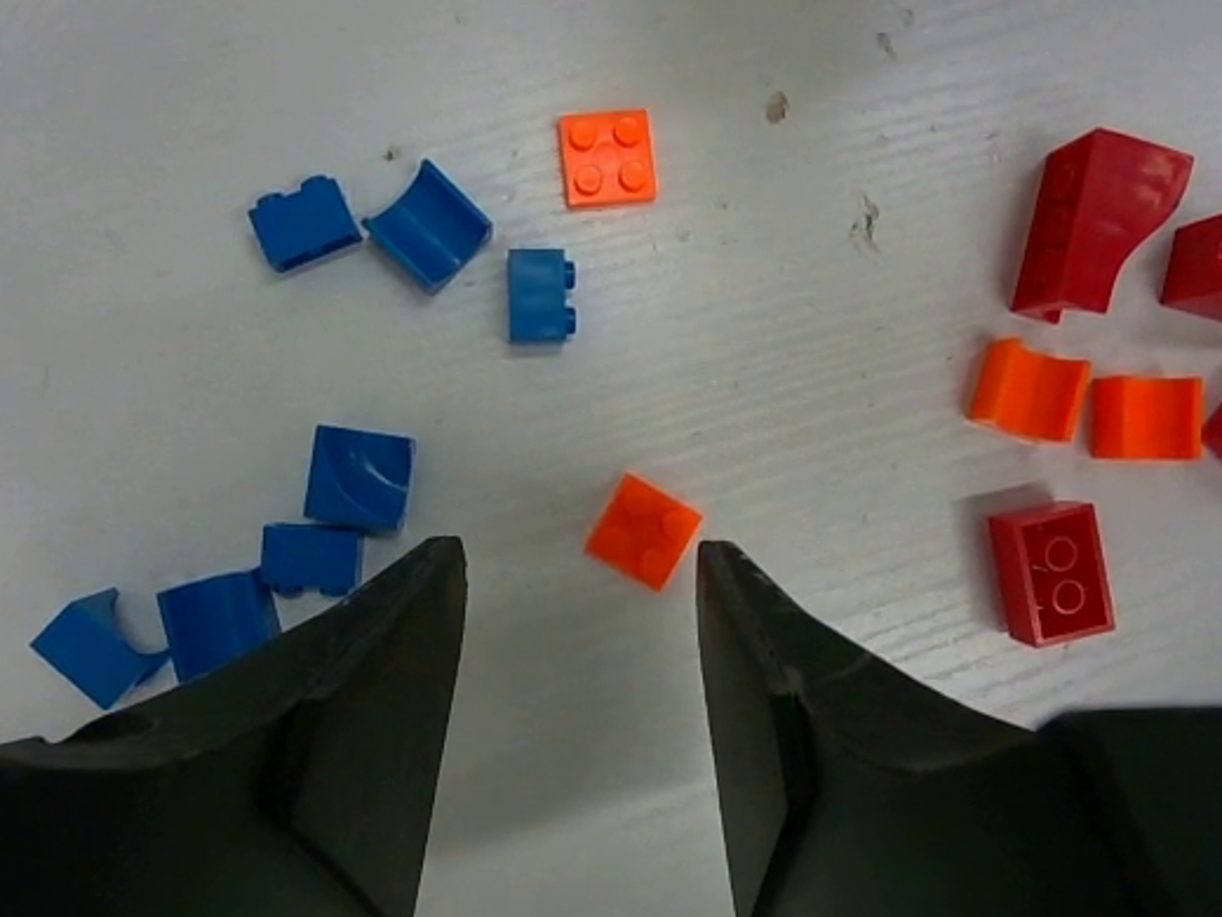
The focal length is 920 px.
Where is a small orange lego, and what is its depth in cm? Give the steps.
Position in the image: (640, 530)
Opposite edges: (621, 572), (666, 492)
Size in the image = √((666 - 621)² + (572 - 492)²) = 92 px
Actual size ≈ 1.6 cm
Distance = focal length · actual size / size in the image = 920 · 1.6 / 92 = 16.0 cm
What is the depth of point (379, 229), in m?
0.154
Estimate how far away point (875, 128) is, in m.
0.171
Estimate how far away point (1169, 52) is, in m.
0.177
